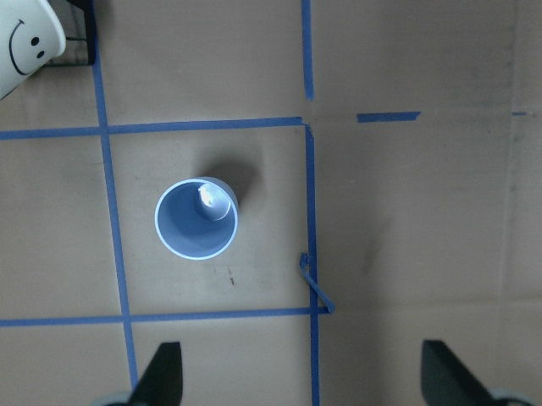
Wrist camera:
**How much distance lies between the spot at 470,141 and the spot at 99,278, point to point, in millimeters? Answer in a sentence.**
Between the spot at 470,141 and the spot at 99,278, the distance is 480 millimeters.

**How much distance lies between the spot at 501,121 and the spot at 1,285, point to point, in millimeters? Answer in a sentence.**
Between the spot at 501,121 and the spot at 1,285, the distance is 640 millimeters.

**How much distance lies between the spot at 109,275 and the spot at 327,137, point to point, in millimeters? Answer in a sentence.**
Between the spot at 109,275 and the spot at 327,137, the distance is 317 millimeters.

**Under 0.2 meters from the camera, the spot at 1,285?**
nope

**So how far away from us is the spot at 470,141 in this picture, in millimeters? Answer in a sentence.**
From where the picture was taken, the spot at 470,141 is about 460 millimeters away.

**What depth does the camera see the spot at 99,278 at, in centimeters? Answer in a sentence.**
In this image, the depth of the spot at 99,278 is roughly 48.9 centimeters.

